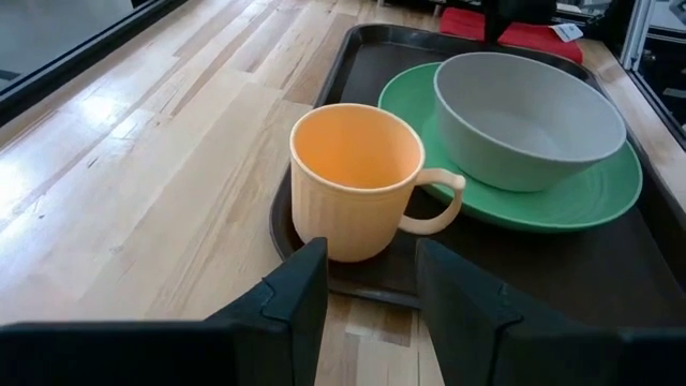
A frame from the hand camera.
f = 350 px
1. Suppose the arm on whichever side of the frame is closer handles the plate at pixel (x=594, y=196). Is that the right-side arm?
Yes
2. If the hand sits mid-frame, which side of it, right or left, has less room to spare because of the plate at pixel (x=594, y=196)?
Right
